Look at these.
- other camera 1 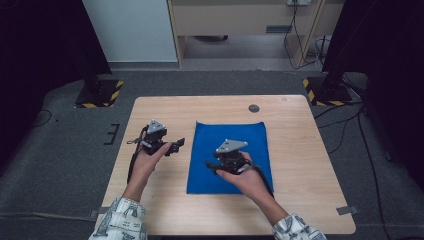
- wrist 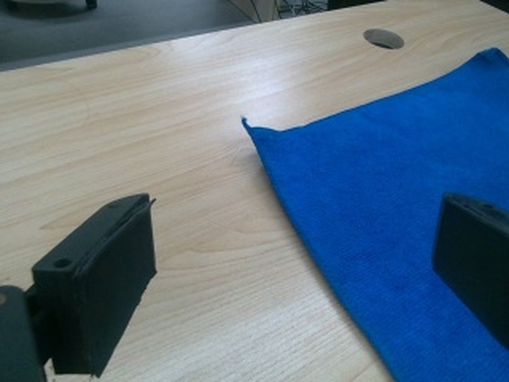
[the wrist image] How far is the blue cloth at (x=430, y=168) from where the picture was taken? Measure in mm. About 261 millimeters
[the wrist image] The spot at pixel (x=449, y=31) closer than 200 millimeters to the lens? No
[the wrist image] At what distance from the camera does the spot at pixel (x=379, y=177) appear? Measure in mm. About 251 millimeters
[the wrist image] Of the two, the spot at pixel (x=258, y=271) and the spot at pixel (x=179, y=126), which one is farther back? The spot at pixel (x=179, y=126)
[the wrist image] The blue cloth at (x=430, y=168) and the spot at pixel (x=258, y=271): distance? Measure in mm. About 159 millimeters
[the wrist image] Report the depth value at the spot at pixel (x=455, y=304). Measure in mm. About 190 millimeters
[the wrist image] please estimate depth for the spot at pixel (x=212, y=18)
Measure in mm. About 1681 millimeters
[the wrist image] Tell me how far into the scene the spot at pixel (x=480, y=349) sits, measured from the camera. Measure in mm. About 176 millimeters
